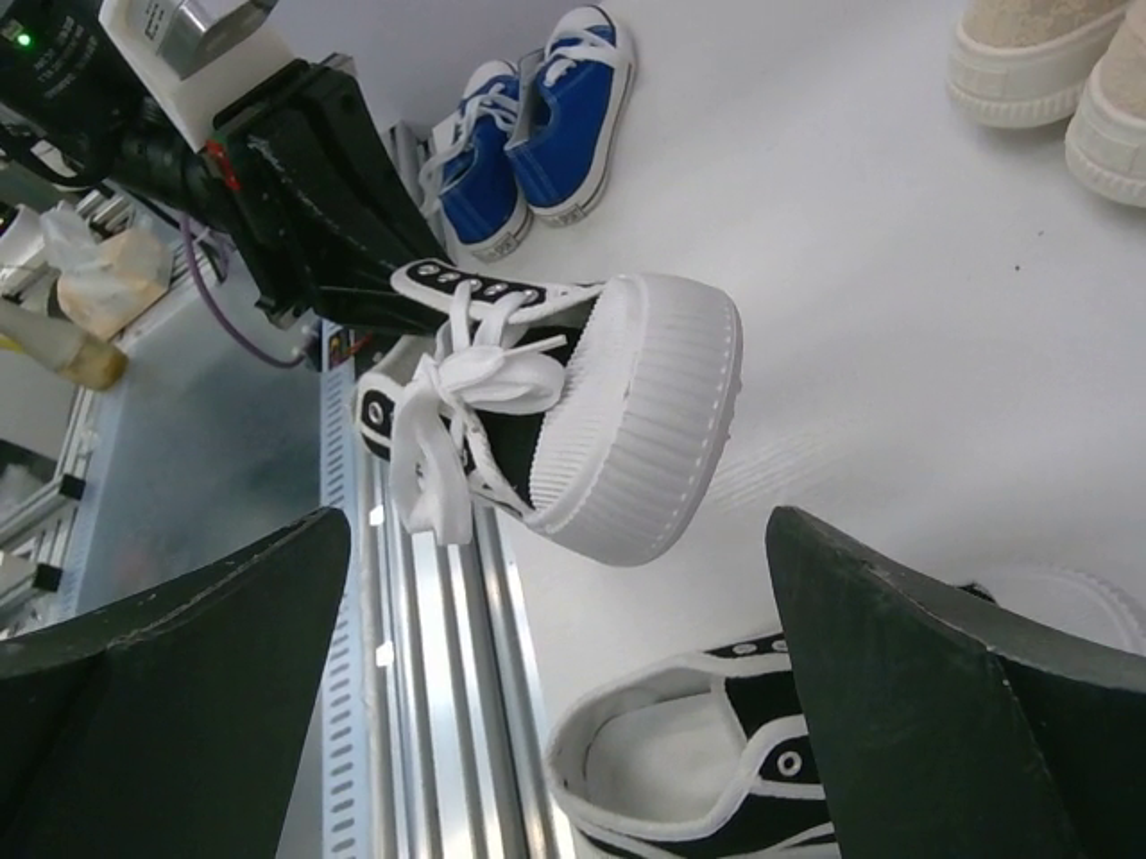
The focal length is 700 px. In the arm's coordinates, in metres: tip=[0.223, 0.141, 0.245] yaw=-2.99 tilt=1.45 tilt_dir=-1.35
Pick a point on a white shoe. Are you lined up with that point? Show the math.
White shoe: pixel (566, 403)
Spot straight below the gripper: (744, 673)
Error right in the picture ≈ -0.010 m
Error up in the picture ≈ 0.052 m
Picture right, in the arm's axes = (cos(yaw), sin(yaw)) = (cos(-2.99), sin(-2.99)) = (-0.989, -0.151)
Picture up, in the arm's axes = (-sin(yaw), cos(yaw)) = (0.151, -0.989)
Move = error right * picture right + error up * picture up = -0.010 * (-0.989, -0.151) + 0.052 * (0.151, -0.989) = (0.018, -0.050) m
Goal = tip + move = (0.223, 0.141) + (0.018, -0.050) = (0.241, 0.091) m
Length of the move = sqrt(0.018^2 + (-0.050)^2) = 0.053 m
Lined up (within 0.02 m)? 0.053 >= 0.02, so no
